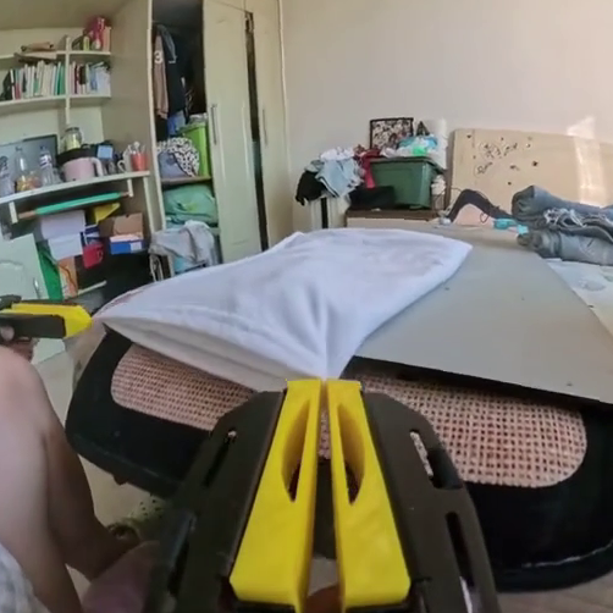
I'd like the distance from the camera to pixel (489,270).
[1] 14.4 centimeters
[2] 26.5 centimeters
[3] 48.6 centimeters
[3]
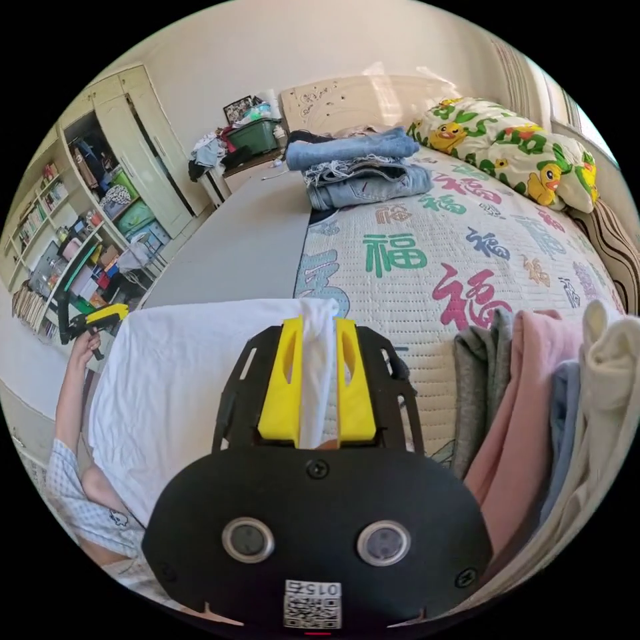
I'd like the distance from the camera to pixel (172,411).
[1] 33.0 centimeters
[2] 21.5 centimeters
[2]
